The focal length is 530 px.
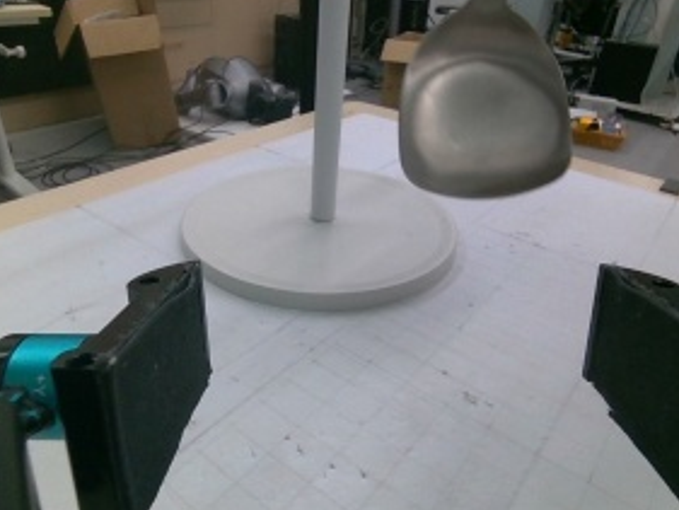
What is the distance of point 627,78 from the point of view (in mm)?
3302

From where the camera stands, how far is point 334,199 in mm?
400

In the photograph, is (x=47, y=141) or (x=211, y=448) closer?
(x=211, y=448)

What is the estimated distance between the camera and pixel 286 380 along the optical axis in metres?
0.273

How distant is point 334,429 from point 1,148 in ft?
6.508

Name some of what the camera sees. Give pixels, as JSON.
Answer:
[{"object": "spoon bowl", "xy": [486, 97]}]

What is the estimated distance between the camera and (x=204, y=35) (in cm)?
298.1

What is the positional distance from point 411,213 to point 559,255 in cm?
11.8

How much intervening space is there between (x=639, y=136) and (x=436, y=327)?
320.1 centimetres

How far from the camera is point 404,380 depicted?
10.89 inches

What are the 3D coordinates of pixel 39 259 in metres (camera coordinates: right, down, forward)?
(-0.204, 0.003, 0.358)

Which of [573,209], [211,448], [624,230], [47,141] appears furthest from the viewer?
[47,141]

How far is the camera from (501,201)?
1.579ft

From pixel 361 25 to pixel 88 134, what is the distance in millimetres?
2206

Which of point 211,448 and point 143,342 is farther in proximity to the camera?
point 211,448

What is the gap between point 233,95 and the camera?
2.577 metres

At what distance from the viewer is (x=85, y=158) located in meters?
2.193

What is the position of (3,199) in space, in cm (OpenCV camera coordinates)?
(-116.2, -19.1, 182.3)
